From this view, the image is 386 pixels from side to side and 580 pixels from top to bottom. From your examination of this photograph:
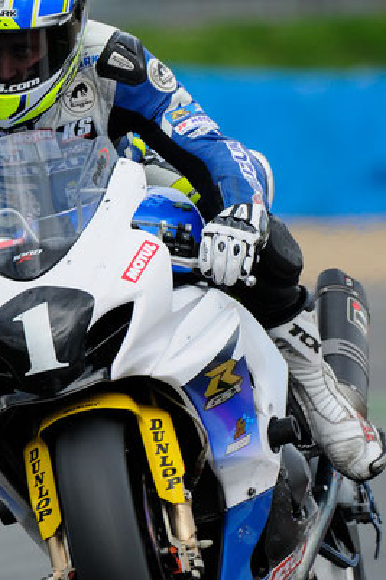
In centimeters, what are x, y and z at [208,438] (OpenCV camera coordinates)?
(4, 35, 907)

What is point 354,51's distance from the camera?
65844 millimetres

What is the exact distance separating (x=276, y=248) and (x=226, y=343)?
80 cm

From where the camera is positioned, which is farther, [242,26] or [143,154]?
[242,26]

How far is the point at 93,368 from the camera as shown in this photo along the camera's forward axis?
8558mm

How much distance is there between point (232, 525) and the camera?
927cm

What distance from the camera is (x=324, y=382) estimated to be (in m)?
10.8

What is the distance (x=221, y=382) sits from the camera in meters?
9.12

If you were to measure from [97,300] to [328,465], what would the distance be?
2528 mm

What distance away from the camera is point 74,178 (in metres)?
9.23

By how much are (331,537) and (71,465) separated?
275cm

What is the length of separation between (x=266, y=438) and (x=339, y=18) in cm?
5774

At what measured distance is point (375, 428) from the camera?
36.3 ft

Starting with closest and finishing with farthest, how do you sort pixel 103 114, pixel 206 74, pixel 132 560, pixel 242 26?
pixel 132 560 < pixel 103 114 < pixel 206 74 < pixel 242 26

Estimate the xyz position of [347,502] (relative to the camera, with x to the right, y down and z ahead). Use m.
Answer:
(0.45, 0.62, 11.12)

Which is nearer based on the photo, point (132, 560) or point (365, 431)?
point (132, 560)

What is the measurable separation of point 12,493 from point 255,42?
183 feet

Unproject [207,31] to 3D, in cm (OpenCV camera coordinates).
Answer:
(24, -436, 6425)

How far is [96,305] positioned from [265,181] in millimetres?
1857

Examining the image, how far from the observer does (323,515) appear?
10.4 metres

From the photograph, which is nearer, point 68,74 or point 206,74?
point 68,74

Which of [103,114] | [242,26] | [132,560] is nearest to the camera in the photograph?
[132,560]

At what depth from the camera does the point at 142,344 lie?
8.59m
